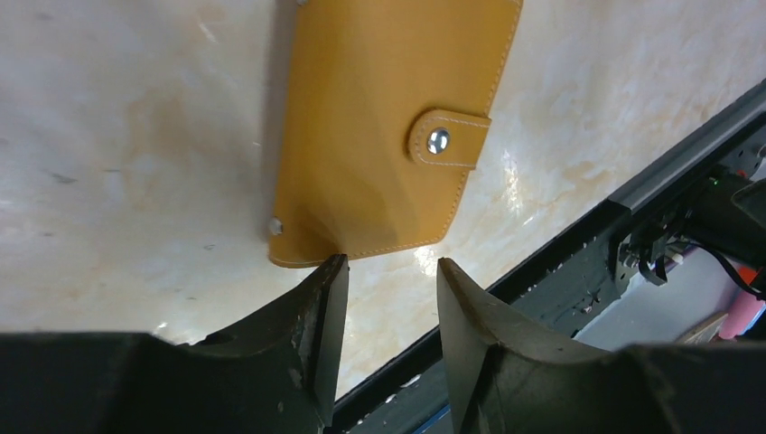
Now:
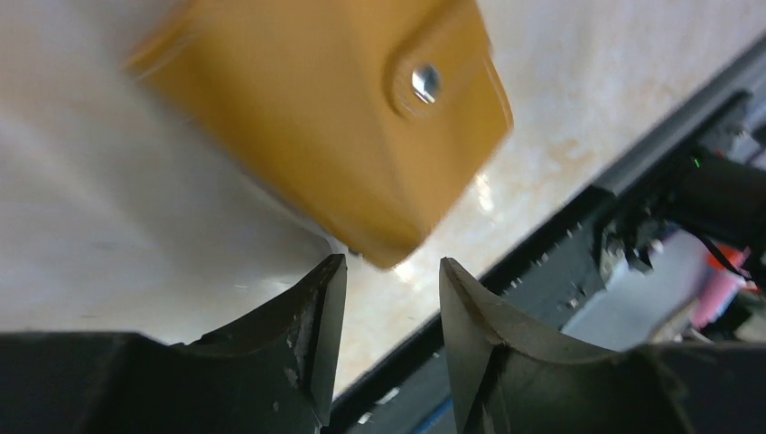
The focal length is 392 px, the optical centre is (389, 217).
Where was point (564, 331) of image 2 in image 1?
[577, 335]
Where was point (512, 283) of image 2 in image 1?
[529, 289]
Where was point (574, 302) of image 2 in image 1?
[588, 308]
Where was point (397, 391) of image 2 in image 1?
[419, 377]
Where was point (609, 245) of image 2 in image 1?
[625, 257]
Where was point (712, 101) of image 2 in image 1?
[735, 124]
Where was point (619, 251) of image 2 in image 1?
[634, 263]
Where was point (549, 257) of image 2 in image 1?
[564, 266]
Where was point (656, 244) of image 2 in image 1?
[677, 258]
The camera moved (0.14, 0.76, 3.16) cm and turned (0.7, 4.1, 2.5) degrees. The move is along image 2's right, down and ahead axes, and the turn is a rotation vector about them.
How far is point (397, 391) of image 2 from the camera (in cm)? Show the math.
Match in image 1: (419, 377)
Lens distortion: small
Corrected for the turn = (419, 377) rotated by (-0.7, -4.1, -2.5) degrees = (398, 381)
Parallax in y = 381 − 391 = -10 px
Pixels from centre = 381 − 217 = 164 px
Depth = (focal length × move down − pixels from centre × move ahead) ÷ parallax = (392 × 0.76 − 164 × 3.16) ÷ (-10) = (297.92 − 518.24) ÷ (-10) = -220.32 ÷ (-10) = 22.0 cm
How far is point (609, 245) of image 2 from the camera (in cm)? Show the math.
Match in image 1: (625, 257)
Lens distortion: small
Corrected for the turn = (625, 257) rotated by (-0.7, -4.1, -2.5) degrees = (590, 251)
Parallax in x = 590 − 609 = -19 px
Pixels from centre = 590 − 389 = 201 px
Depth = (focal length × move right − pixels from centre × move ahead) ÷ parallax = (392 × 0.14 − 201 × 3.16) ÷ (-19) = (54.88 − 635.16) ÷ (-19) = -580.28 ÷ (-19) = 30.5 cm
